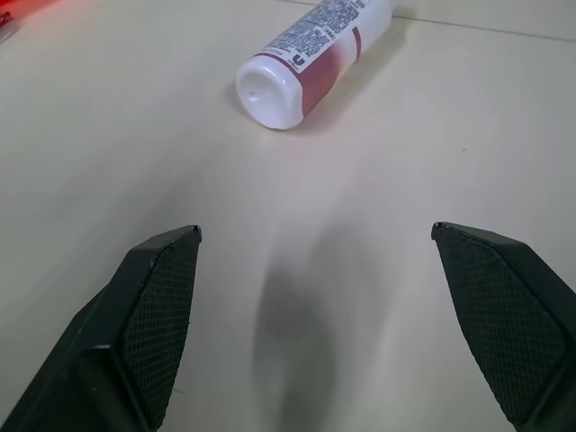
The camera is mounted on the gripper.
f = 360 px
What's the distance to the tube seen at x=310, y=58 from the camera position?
17.4 cm
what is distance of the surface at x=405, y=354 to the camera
12.2 cm
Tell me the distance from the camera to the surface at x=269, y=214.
16.0 cm
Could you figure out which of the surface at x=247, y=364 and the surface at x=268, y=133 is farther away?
The surface at x=268, y=133
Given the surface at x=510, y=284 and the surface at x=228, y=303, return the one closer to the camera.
The surface at x=510, y=284
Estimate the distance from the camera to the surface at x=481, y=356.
7.9 cm
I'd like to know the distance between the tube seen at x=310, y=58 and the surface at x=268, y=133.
4.4 cm
